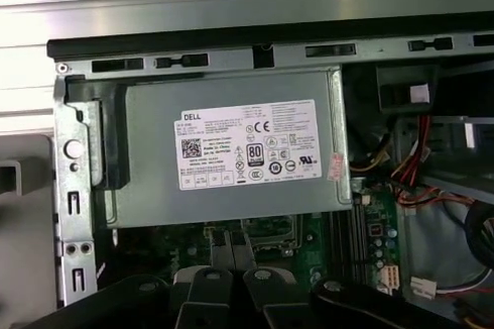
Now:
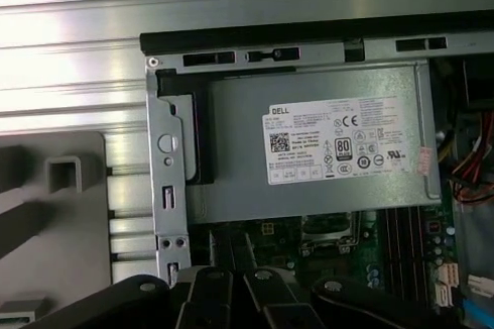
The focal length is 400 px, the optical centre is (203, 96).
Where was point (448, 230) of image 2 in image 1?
[389, 233]
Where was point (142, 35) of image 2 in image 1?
[50, 42]
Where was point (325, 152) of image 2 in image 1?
[236, 158]
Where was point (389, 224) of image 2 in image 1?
[333, 227]
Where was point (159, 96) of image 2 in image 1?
[66, 102]
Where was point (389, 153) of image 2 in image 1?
[301, 159]
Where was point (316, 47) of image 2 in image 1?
[225, 54]
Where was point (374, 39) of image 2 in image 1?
[284, 46]
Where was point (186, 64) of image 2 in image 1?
[94, 70]
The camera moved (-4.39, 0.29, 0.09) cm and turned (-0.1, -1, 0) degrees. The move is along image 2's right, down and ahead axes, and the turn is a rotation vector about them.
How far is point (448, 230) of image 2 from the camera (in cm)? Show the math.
In image 1: (389, 233)
Lens distortion: small
Corrected for the turn = (389, 233) rotated by (0.1, 1, 0) degrees = (397, 233)
Disparity in x = 397 - 448 = -51 px
Pixels from centre = 397 - 203 = 194 px
Depth = (focal length × move right - pixels from centre × move ahead) / disparity = (400 × (-4.39) - 194 × 0.09) / (-51) = (-1756 - 17.46) / (-51) = -1773.46 / (-51) = 34.8 cm
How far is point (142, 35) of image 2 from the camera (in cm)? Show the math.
In image 1: (50, 42)
Lens distortion: small
Corrected for the turn = (50, 42) rotated by (0.1, 1, 0) degrees = (58, 42)
Disparity in x = 58 - 142 = -84 px
Pixels from centre = 58 - 203 = -145 px
Depth = (focal length × move right - pixels from centre × move ahead) / disparity = (400 × (-4.39) - (-145) × 0.09) / (-84) = (-1756 - (-13.05)) / (-84) = -1742.95 / (-84) = 20.7 cm
